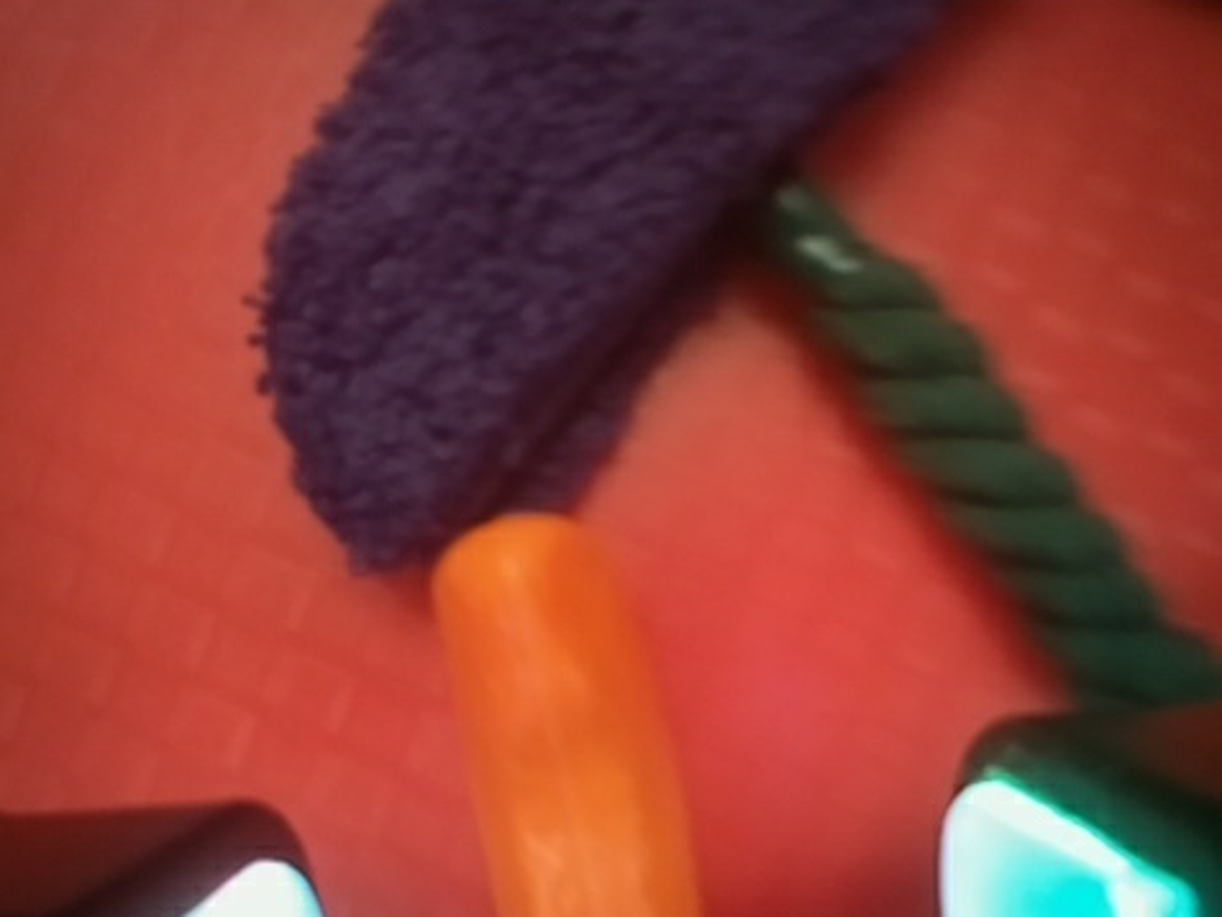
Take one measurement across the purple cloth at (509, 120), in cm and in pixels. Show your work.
True size ≈ 3.7 cm
Endpoints: (375, 19), (697, 261)
Size in pixels = sqrt((697 - 375)^2 + (261 - 19)^2) = 403 px
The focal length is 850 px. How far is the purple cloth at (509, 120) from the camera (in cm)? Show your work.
Distance = focal length * true size / size in pixels = 850 * 3.7 / 403 = 7.8 cm
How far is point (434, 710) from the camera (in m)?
0.09
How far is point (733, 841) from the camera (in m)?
0.09
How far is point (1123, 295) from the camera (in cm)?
9.0
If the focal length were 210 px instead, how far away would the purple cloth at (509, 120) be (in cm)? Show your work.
Distance = focal length * true size / size in pixels = 210 * 3.7 / 403 = 1.9 cm
